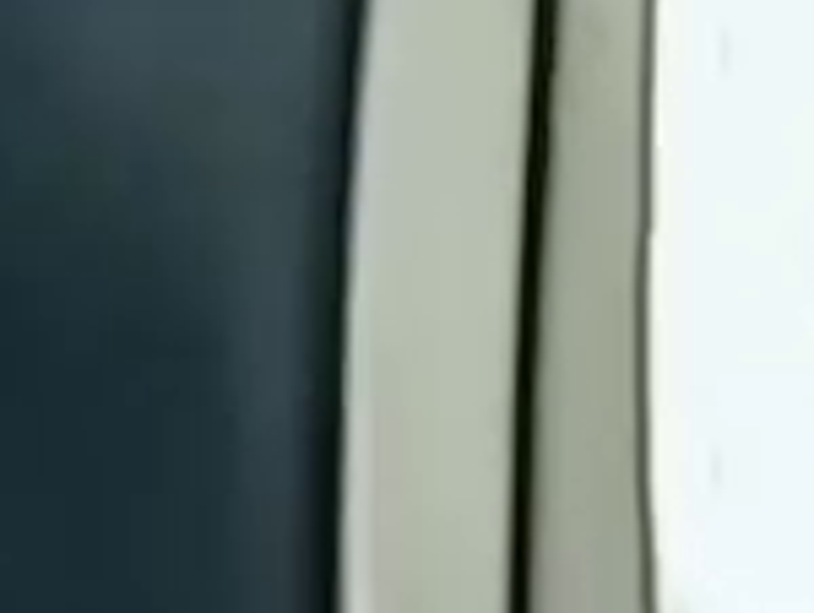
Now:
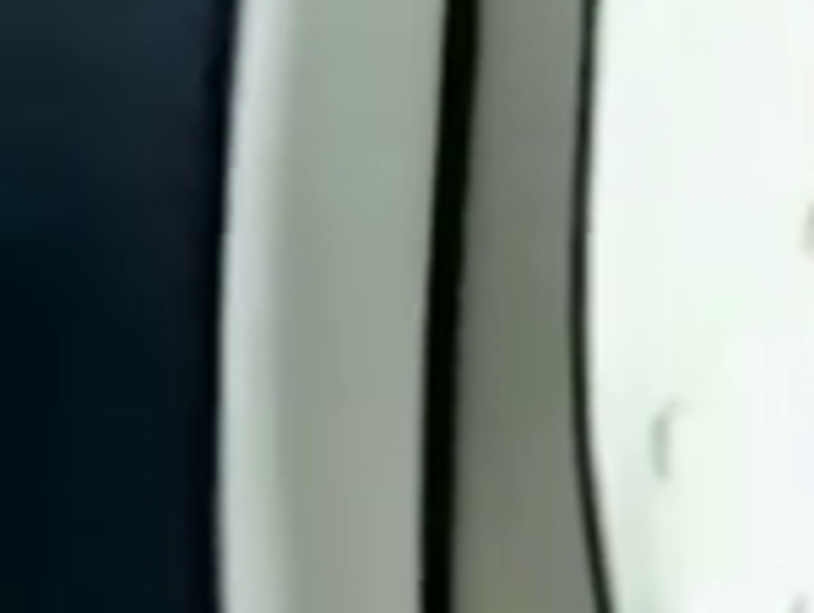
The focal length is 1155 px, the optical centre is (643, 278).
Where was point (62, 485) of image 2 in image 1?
[200, 506]
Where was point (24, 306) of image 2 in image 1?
[170, 357]
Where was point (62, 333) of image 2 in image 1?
[201, 379]
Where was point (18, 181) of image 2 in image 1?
[165, 252]
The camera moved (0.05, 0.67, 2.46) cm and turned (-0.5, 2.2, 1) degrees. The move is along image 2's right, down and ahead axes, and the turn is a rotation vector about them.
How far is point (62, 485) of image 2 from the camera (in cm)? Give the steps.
In image 1: (200, 506)
Lens distortion: too large to triangulate
Depth ≈ 10.8 cm
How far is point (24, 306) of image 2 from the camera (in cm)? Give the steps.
In image 1: (170, 357)
Lens distortion: too large to triangulate
Depth ≈ 10.6 cm
